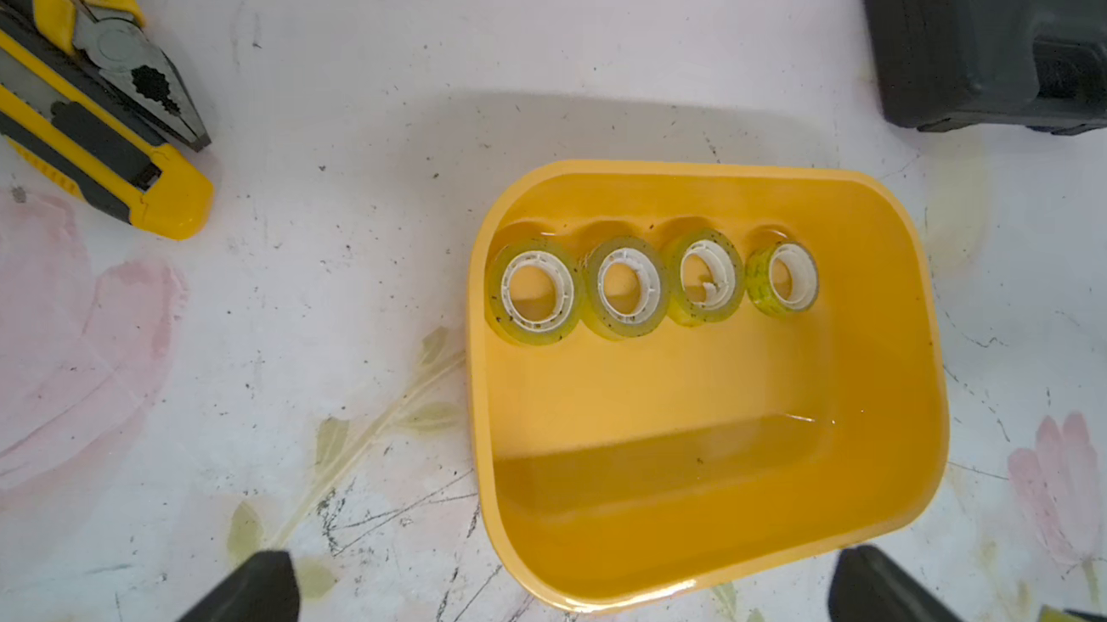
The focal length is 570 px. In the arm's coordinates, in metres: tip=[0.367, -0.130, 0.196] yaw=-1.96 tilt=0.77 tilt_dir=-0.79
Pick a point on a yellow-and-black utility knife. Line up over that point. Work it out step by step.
Yellow-and-black utility knife: pixel (24, 87)
Spot straight below the gripper: (425, 466)
Gap right in the picture ≈ -0.156 m
Gap up in the picture ≈ 0.134 m
Picture right, in the arm's axes = (cos(yaw), sin(yaw)) = (cos(-1.96), sin(-1.96)) = (-0.379, -0.925)
Picture up, in the arm's axes = (-sin(yaw), cos(yaw)) = (0.925, -0.379)
Move = gap right × picture right + gap up × picture up = -0.156 × (-0.379, -0.925) + 0.134 × (0.925, -0.379) = (0.183, 0.094) m
New position = tip + move = (0.367, -0.130) + (0.183, 0.094) = (0.550, -0.036) m
Length of the move = √(0.183² + 0.094²) = 0.206 m
Lined up already (within 0.02 m)? 0.206 ≥ 0.02, so no
